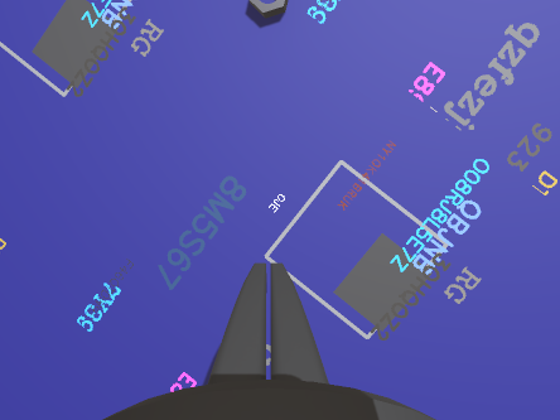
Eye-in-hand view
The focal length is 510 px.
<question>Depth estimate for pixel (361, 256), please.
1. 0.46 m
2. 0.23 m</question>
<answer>2</answer>
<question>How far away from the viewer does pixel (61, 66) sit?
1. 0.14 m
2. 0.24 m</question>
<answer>2</answer>
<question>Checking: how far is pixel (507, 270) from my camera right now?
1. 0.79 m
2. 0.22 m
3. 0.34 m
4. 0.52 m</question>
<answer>2</answer>
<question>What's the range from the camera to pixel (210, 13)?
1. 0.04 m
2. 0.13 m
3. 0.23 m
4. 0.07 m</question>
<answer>3</answer>
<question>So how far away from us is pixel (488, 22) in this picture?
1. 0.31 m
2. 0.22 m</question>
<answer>2</answer>
